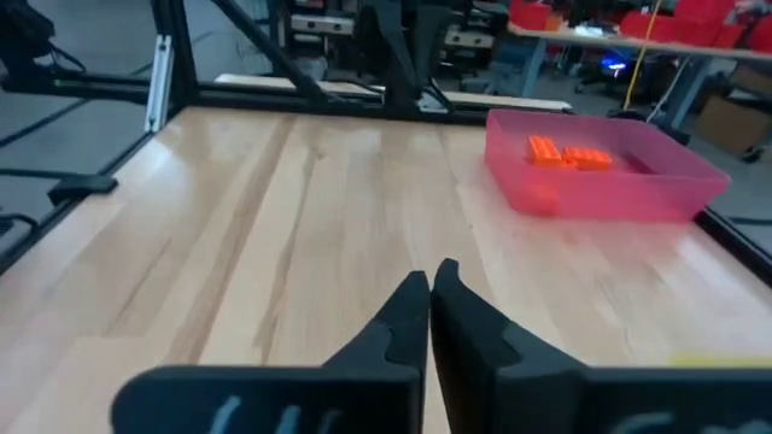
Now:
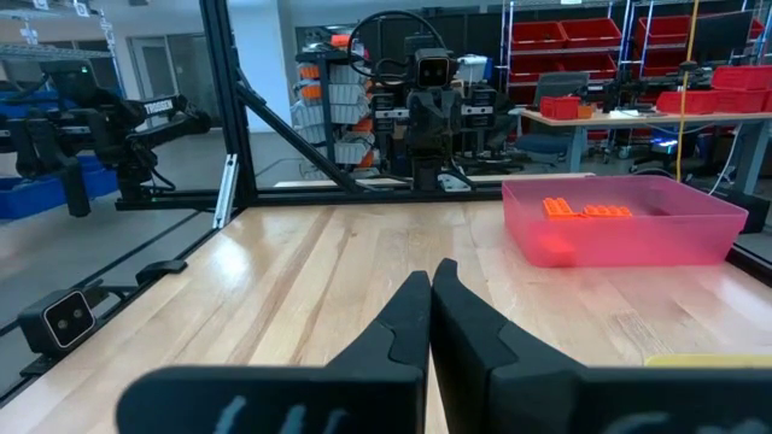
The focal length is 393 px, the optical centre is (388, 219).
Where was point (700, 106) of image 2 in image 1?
[659, 33]
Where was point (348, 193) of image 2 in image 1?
[310, 101]
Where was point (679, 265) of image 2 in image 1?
[652, 222]
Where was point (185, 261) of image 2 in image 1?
[113, 177]
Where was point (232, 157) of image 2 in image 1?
[164, 39]
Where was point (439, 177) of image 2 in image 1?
[415, 94]
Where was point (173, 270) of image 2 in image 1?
[98, 190]
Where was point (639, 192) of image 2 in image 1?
[620, 136]
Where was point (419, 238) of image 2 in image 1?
[394, 166]
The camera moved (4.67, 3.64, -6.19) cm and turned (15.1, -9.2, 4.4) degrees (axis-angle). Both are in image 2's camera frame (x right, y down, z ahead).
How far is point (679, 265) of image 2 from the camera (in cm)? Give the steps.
Match in image 1: (652, 222)
Lens distortion: small
Without the rotation = (652, 222) rotated by (-15.1, 9.2, -4.4) degrees = (771, 309)
Shift in x = 771 - 679 = 92 px
Pixels from centre = 771 - 388 = 383 px
Depth = (focal length · move right - pixels from centre · move ahead) / shift = (393 · 4.67 - 383 · (-6.19)) / 92 = (1835.31 - (-2370.77)) / 92 = 4206.08 / 92 = 45.7 cm
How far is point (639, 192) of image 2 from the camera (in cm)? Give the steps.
Match in image 1: (620, 136)
Lens distortion: small
Without the rotation = (620, 136) rotated by (-15.1, 9.2, -4.4) degrees = (703, 216)
Shift in x = 703 - 639 = 64 px
Pixels from centre = 703 - 388 = 315 px
Depth = (focal length · move right - pixels from centre · move ahead) / shift = (393 · 4.67 - 315 · (-6.19)) / 64 = (1835.31 - (-1949.85)) / 64 = 3785.16 / 64 = 59.1 cm
